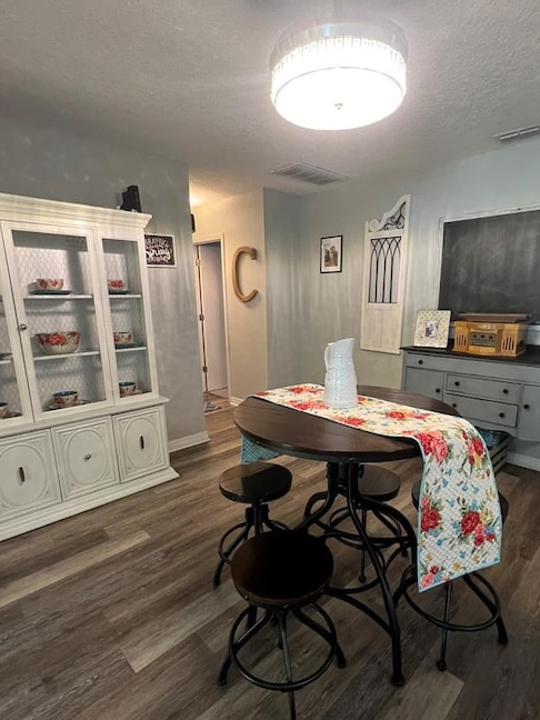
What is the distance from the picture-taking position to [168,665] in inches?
57.0

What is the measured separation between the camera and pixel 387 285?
370 cm

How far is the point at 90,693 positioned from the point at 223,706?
49cm

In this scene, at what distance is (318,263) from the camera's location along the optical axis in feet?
14.1

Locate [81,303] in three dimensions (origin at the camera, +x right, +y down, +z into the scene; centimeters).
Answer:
(-131, -38, 283)

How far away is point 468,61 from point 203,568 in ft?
9.04

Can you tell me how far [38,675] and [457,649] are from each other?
1.64 meters

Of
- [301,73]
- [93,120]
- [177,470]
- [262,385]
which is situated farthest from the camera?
[262,385]

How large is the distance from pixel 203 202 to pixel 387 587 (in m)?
4.37

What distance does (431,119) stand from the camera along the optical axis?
239cm

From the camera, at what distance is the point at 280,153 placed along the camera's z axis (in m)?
3.00

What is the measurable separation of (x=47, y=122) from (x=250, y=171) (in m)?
1.49

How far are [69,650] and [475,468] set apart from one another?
5.75 feet

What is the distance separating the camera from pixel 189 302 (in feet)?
11.5

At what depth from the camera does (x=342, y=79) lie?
1.20 meters

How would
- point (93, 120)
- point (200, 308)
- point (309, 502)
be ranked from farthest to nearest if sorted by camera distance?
point (200, 308), point (93, 120), point (309, 502)

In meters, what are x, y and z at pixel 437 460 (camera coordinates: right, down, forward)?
(0.57, 0.35, 1.25)

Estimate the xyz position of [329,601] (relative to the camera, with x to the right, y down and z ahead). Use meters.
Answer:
(0.29, 1.15, 1.73)

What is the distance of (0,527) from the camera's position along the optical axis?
2.29 m

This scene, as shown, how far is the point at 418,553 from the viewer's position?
125cm

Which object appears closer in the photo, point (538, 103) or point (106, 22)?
point (106, 22)

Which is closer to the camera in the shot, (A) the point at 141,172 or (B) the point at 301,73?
(B) the point at 301,73

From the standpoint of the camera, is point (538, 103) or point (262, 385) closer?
point (538, 103)
